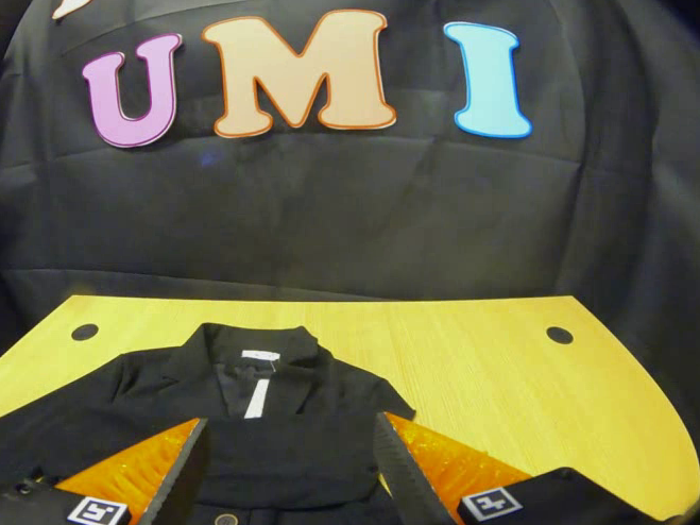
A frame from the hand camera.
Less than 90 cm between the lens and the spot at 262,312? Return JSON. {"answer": true}
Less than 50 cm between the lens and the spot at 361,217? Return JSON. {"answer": false}
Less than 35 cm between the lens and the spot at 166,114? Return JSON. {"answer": false}
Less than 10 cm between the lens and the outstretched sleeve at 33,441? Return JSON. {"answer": false}
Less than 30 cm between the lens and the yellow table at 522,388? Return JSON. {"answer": false}
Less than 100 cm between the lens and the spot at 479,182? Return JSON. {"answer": true}
